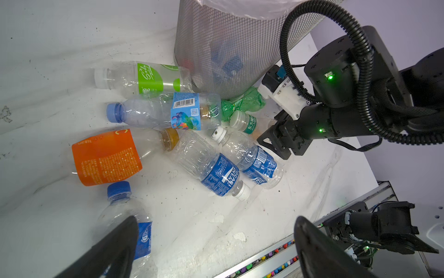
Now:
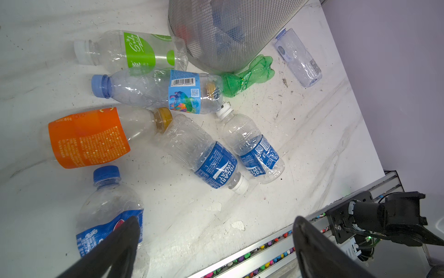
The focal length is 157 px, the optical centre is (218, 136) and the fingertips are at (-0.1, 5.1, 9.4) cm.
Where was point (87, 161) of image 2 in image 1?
[105, 179]
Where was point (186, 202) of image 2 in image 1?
[191, 214]
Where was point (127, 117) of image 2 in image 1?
[140, 137]
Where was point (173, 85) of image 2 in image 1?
[174, 106]
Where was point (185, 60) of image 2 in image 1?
[189, 87]
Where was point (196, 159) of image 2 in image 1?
[203, 169]
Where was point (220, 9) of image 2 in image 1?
[218, 49]
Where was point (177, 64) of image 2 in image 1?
[182, 90]
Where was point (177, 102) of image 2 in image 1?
[178, 122]
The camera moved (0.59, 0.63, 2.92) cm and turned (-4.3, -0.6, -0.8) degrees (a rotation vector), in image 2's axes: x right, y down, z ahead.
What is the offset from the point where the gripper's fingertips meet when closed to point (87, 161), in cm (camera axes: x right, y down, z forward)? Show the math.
Same point in image 1: (105, 179)
Lens distortion: small
With the camera's turn undone = (105, 179) rotated by (4.3, 0.6, 0.8) degrees = (109, 165)
Disparity in x = 109 - 87 = 22 px
Pixels from centre = 109 - 218 = -109 px
Depth = (focal length * move right - pixels from centre * move ahead) / disparity = (157 * 0.59 - (-109) * 2.92) / 22 = (92.63 - (-318.28)) / 22 = 410.91 / 22 = 18.7 cm
Right of the camera ~ -15.6 cm
Down from the camera ~ 2.7 cm
Offset = (right, down, depth) - fingertips = (-15.6, 2.7, 18.7) - (-0.1, 5.1, 9.4) = (-15.5, -2.4, 9.3) cm
Between the fingers? no
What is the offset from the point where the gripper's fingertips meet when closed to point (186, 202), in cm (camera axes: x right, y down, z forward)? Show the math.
Same point in image 1: (191, 214)
Lens distortion: small
With the camera's turn undone = (191, 214) rotated by (4.3, 0.6, 0.8) degrees = (193, 199)
Disparity in x = 193 - 186 = 7 px, too small to triangulate
Estimated depth ~ 26.9 cm
Right of the camera ~ -5.4 cm
Down from the camera ~ 10.6 cm
Offset = (right, down, depth) - fingertips = (-5.4, 10.6, 26.9) - (-0.1, 5.1, 9.4) = (-5.3, 5.5, 17.5) cm
Between the fingers? no
